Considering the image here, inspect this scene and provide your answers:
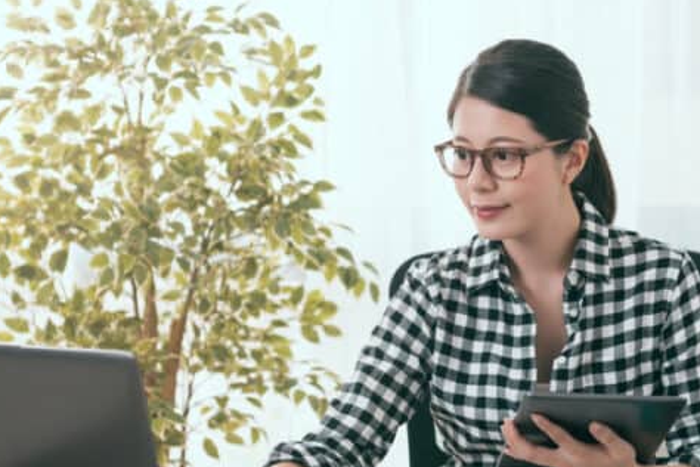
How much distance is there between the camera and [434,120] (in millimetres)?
2983

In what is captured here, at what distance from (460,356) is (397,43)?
4.27 ft

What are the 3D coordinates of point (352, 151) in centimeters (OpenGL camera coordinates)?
(1, 20, -302)

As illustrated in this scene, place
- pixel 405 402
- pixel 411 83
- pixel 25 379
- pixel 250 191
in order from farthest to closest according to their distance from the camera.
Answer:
pixel 411 83 → pixel 250 191 → pixel 405 402 → pixel 25 379

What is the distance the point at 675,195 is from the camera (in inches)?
113

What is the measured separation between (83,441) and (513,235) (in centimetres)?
86

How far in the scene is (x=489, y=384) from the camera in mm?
1823

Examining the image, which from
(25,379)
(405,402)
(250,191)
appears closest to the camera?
(25,379)

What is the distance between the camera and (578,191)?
200 cm

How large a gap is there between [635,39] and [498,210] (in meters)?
1.23

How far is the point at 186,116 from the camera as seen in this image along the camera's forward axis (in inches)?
119

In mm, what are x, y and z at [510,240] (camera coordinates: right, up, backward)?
(248, -10, -1893)

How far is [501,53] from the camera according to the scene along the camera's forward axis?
6.05 ft

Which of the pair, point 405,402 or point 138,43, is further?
point 138,43

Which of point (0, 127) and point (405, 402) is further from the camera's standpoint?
point (0, 127)

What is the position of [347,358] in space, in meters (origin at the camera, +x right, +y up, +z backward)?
(-0.01, -0.31, -3.04)

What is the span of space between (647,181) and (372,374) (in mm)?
1294

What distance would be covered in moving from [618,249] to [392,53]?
4.04 ft

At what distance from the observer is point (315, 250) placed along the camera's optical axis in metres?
2.43

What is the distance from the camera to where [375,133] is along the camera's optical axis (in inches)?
119

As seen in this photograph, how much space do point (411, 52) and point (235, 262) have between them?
0.82 metres

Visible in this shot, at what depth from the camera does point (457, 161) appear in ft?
6.03

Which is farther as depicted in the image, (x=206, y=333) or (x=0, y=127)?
(x=0, y=127)
